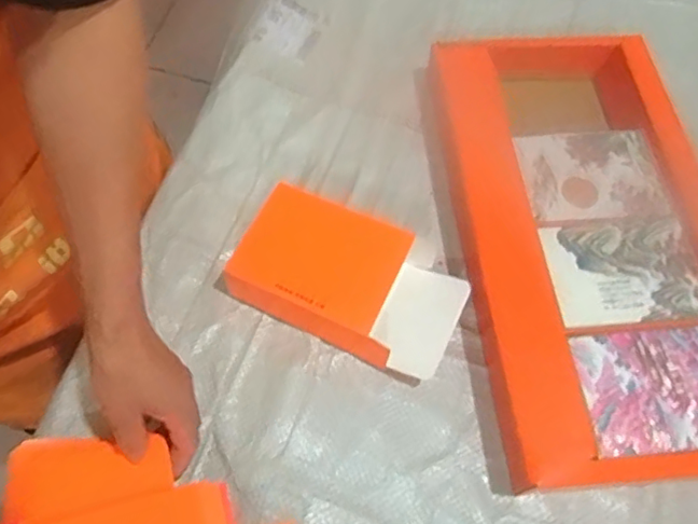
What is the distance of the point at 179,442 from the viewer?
434mm

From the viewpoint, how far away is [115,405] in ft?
1.320

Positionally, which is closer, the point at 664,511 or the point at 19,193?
the point at 19,193

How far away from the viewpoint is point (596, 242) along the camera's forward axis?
0.544 metres

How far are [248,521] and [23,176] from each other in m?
0.294

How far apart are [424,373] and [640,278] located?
194 millimetres

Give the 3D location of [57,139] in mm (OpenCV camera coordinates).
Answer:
(-161, -67, 339)

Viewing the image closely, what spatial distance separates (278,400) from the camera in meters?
0.513

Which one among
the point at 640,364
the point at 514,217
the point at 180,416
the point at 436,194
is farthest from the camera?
the point at 436,194

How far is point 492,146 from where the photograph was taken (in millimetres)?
582

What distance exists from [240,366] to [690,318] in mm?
365

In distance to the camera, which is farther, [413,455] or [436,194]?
[436,194]

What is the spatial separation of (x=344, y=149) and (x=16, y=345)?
37.1 centimetres

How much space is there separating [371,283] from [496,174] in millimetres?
163

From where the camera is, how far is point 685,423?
47.6 cm

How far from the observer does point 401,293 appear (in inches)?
21.58

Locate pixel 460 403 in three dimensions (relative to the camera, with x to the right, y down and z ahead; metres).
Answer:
(0.091, 0.117, 0.526)

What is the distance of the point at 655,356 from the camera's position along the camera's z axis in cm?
49.8

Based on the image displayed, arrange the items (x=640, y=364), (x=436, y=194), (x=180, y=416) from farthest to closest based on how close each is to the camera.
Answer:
(x=436, y=194), (x=640, y=364), (x=180, y=416)

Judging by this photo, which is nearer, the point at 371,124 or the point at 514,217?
the point at 514,217

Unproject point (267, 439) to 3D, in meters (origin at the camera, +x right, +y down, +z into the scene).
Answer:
(-0.065, 0.140, 0.496)

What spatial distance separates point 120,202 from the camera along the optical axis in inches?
14.22

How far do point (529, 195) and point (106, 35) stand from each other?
1.253 ft
